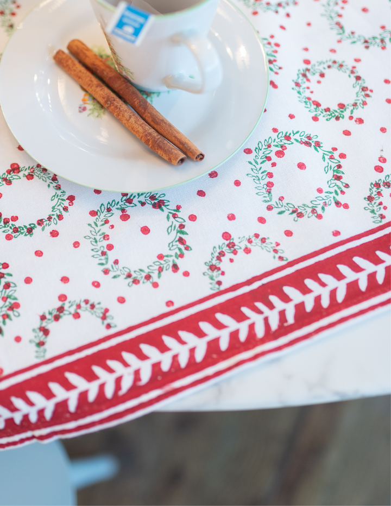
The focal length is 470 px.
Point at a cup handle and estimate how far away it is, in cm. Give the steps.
Pixel: (203, 63)
Edge pixels: (196, 93), (199, 35)
Apparent size = sqrt((199 - 196)**2 + (93 - 35)**2) = 58 px
True size ~ 2.9 cm
Distance = focal length * true size / apparent size = 470 * 2.9 / 58 = 23.5 cm
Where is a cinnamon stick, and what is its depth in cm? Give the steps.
Pixel: (133, 99)
Edge pixels: (71, 41), (201, 159)
Apparent size = sqrt((201 - 71)**2 + (159 - 41)**2) = 176 px
True size ~ 10.7 cm
Distance = focal length * true size / apparent size = 470 * 10.7 / 176 = 28.6 cm
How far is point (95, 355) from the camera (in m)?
0.256
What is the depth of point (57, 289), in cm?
26.8
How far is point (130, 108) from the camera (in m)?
0.288
